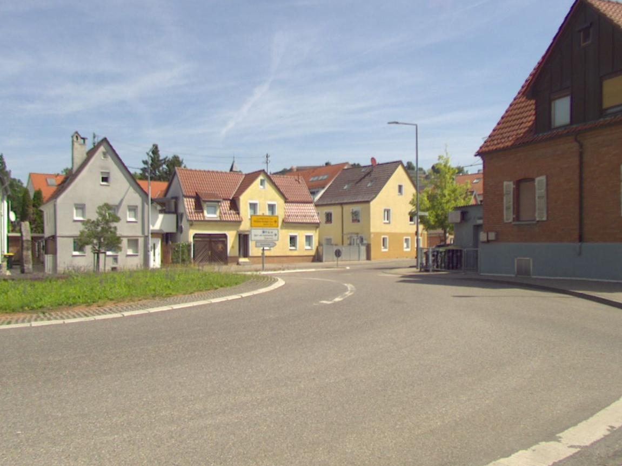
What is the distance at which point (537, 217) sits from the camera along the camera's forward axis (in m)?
19.4

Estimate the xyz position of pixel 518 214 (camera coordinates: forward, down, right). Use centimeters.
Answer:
(2041, -66, 760)

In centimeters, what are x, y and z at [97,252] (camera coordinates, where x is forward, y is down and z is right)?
(3082, 110, -1253)

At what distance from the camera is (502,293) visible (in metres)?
13.3

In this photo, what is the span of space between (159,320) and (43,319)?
1.96 meters

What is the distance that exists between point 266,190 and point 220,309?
35.0 meters

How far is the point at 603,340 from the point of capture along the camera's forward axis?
7.32m

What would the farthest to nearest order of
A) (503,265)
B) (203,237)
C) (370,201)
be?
(370,201) > (203,237) > (503,265)

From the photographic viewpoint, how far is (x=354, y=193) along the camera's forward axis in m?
52.7

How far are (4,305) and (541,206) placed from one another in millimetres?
16770

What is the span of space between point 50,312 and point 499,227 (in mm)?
16841

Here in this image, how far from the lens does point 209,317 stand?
8.92 m

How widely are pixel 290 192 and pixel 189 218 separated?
420 inches

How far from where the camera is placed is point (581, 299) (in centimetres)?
1195

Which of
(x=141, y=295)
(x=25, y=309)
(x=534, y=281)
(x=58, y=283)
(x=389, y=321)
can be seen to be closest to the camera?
(x=389, y=321)

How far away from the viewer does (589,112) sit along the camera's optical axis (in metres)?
17.6

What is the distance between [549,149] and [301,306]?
42.1 feet

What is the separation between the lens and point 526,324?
8.49 metres

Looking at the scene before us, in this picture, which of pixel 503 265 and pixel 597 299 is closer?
pixel 597 299

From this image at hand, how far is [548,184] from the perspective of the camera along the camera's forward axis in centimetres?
1895

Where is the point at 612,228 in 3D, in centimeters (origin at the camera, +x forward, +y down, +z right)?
(1679, -13, 898)

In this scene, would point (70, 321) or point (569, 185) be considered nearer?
point (70, 321)

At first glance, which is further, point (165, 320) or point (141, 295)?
point (141, 295)
